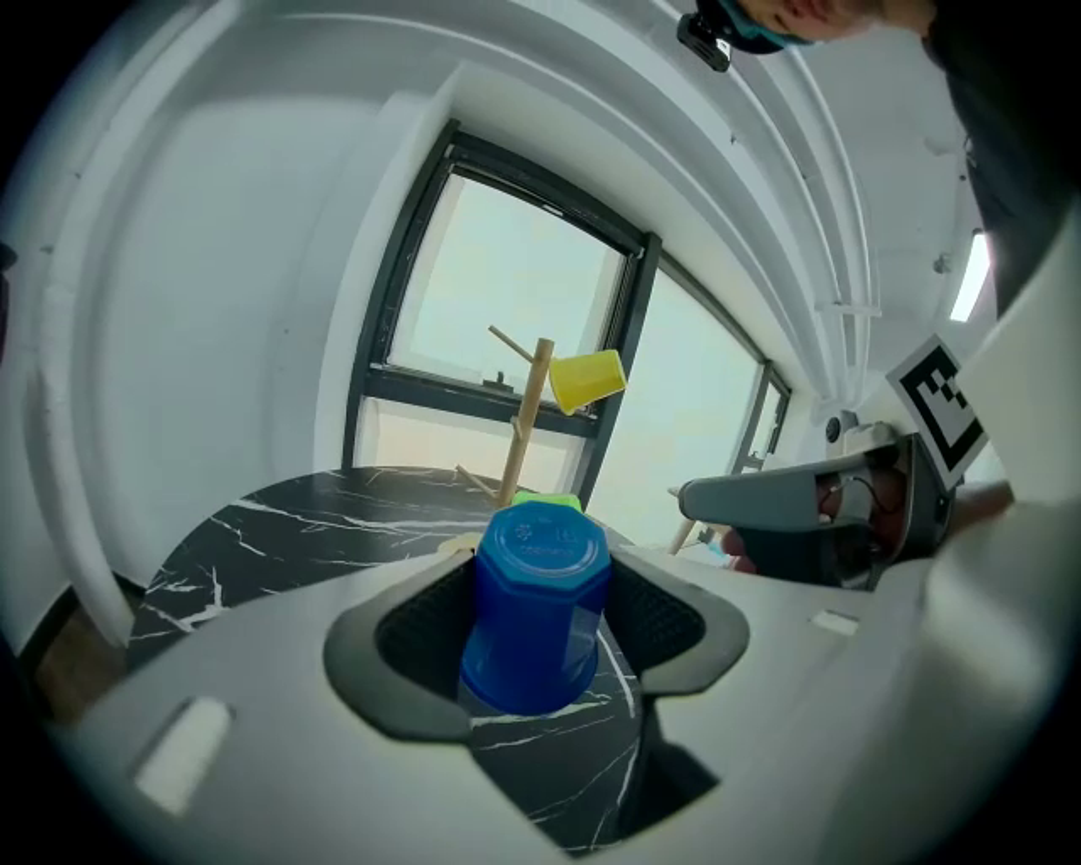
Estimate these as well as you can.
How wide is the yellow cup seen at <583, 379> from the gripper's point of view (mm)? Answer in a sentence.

Side to side, the width of the yellow cup seen at <583, 379> is about 52 mm.

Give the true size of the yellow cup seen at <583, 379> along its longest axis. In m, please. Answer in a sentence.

The real-world length of the yellow cup seen at <583, 379> comes to approximately 0.079 m.

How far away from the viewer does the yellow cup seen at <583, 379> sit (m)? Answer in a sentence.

In camera coordinates, the yellow cup seen at <583, 379> has a depth of 0.280 m.

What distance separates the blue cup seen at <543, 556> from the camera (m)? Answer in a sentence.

The distance between the lens and the blue cup seen at <543, 556> is 0.094 m.

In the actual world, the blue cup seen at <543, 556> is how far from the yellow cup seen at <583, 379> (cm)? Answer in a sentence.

Going straight from the blue cup seen at <543, 556> to the yellow cup seen at <583, 379> covers 21.7 cm.

